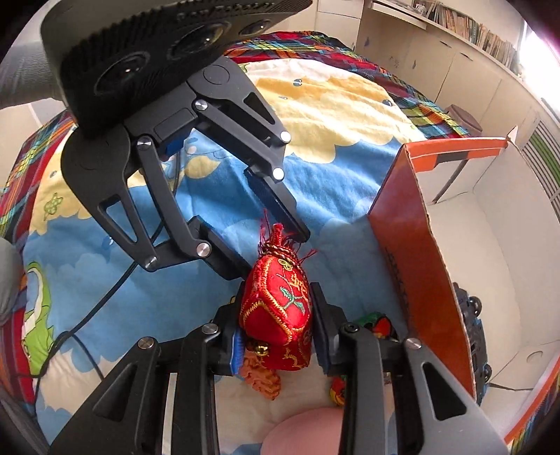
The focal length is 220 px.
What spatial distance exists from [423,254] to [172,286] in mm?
173

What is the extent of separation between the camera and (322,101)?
0.841 ft

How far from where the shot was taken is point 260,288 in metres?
0.080

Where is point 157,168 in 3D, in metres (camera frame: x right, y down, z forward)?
(-0.056, -0.029, 0.088)

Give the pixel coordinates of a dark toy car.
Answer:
(473,336)

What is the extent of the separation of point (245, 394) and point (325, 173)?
7.86 inches

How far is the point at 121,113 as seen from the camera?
0.062 metres

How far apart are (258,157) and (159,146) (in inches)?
2.21

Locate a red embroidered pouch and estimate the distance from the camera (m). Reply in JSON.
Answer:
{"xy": [280, 311], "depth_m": 0.077}

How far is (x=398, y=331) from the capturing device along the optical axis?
0.133m

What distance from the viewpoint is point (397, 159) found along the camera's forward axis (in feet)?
0.367

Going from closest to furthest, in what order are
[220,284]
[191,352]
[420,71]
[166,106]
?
[191,352] → [166,106] → [220,284] → [420,71]

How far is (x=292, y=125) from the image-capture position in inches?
9.04

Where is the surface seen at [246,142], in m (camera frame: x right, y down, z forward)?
(-0.017, -0.049, 0.113)

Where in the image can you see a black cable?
(91, 314)

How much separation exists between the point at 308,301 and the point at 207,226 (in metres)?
0.062

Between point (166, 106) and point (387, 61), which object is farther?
point (387, 61)

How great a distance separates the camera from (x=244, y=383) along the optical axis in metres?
0.120

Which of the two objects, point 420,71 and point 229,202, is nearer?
point 229,202

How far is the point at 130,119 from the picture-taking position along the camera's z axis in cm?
7.4
